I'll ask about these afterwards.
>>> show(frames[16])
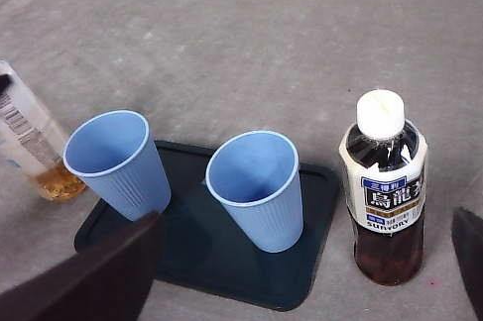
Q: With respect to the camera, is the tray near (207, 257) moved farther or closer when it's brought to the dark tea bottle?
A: Closer.
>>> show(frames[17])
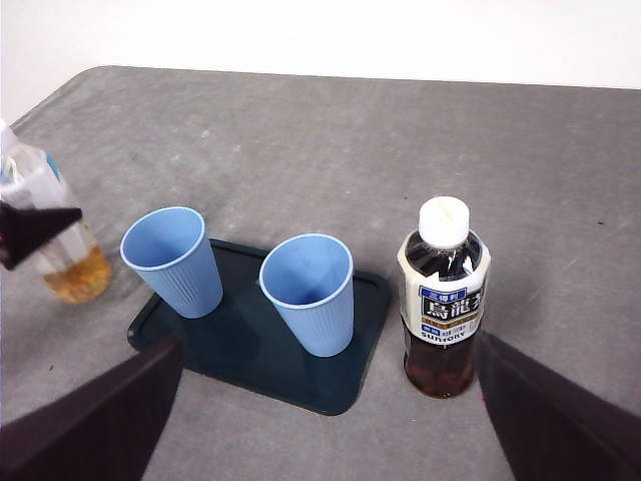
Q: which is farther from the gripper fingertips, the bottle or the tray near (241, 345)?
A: The tray.
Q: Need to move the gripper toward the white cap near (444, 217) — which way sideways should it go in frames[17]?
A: Right.
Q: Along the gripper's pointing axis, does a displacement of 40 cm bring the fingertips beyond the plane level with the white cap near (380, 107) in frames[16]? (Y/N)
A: Y.
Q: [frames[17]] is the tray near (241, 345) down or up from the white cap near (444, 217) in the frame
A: Down.
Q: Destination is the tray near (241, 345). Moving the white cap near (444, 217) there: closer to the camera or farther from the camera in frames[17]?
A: Farther.
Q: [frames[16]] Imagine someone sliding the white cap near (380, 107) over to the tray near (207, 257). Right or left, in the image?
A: Left.
